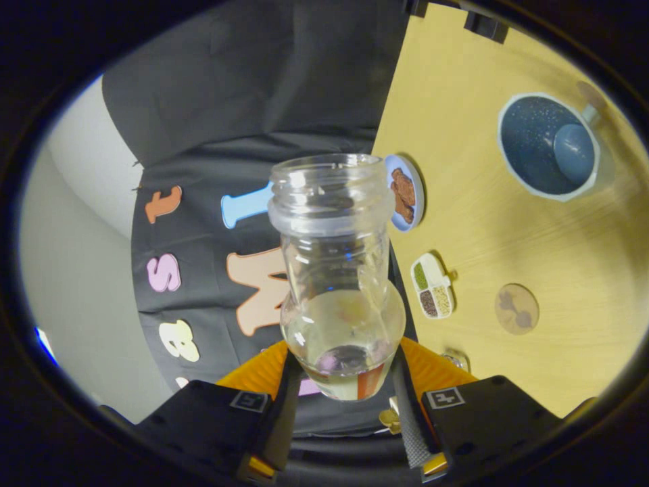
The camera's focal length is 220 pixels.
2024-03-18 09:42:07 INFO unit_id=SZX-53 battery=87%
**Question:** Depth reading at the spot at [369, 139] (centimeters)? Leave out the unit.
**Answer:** 101.4

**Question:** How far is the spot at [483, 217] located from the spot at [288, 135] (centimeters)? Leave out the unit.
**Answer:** 108.5

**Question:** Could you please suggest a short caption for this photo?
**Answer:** Gripper holding a clear container

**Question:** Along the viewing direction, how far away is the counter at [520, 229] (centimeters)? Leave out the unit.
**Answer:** 18.5

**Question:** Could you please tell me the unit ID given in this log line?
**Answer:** SZX-53

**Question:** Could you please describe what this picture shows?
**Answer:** A gripper with black and orange fingers holds a clear container with some liquid in it, near a light wooden surface with a few items on it and a dark cloth with colourful letters.

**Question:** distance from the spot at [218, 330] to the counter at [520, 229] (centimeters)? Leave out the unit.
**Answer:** 98.4

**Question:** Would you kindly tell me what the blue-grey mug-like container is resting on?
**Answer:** It is resting on the light wooden surface.

